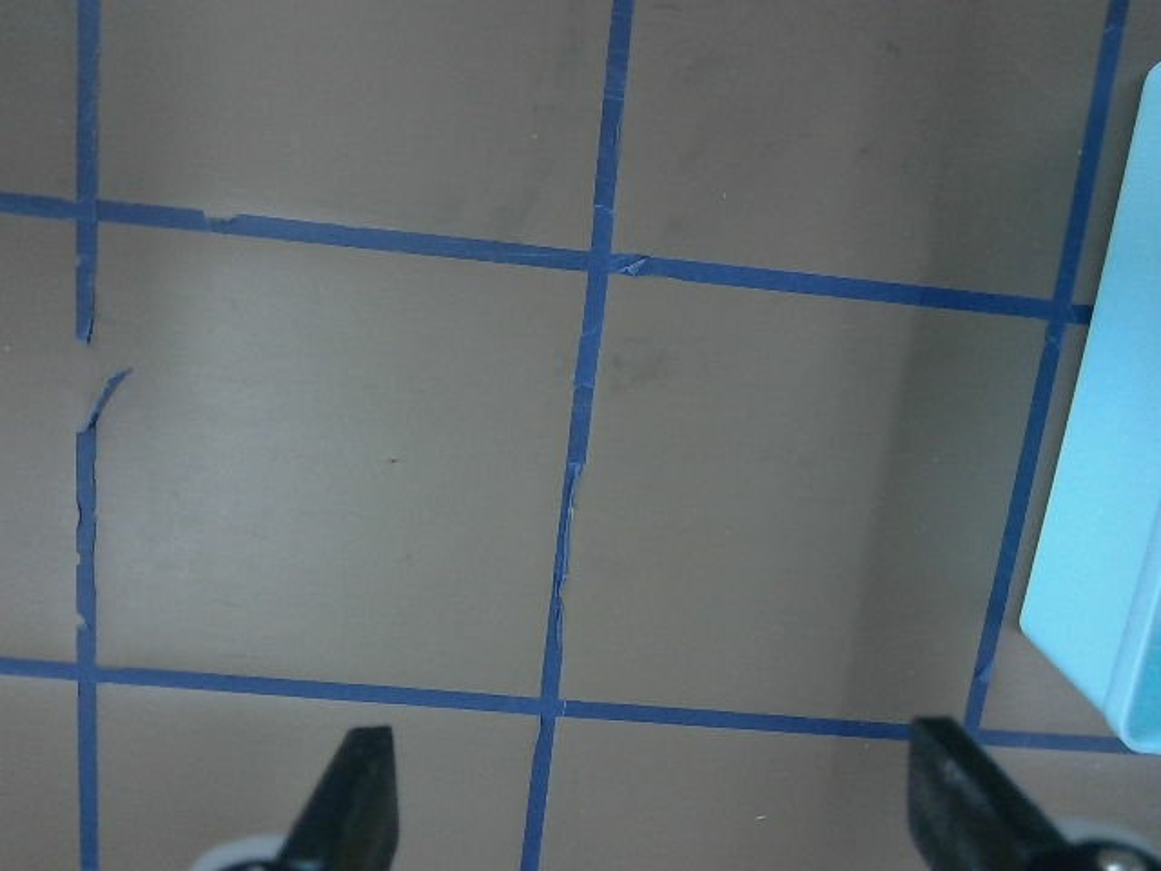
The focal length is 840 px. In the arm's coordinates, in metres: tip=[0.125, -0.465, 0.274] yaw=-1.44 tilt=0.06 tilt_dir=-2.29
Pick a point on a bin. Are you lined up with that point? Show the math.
Bin: at (1103, 490)
Where the gripper would land: (588, 474)
Offset right in the image ≈ 0.246 m
Offset up in the image ≈ -0.006 m
Image right, in the arm's axes = (cos(yaw), sin(yaw)) = (cos(-1.44), sin(-1.44)) = (0.130, -0.991)
Image up, in the arm's axes = (-sin(yaw), cos(yaw)) = (0.991, 0.130)
Move = offset right · image right + offset up · image up = 0.246 · (0.130, -0.991) + (-0.006) · (0.991, 0.130) = (0.026, -0.245) m
Target = tip + move = (0.125, -0.465) + (0.026, -0.245) = (0.151, -0.710) m
Distance to move = √(0.026² + (-0.245)²) = 0.246 m
Lined up (within 0.02 m)? 0.246 ≥ 0.02, so no
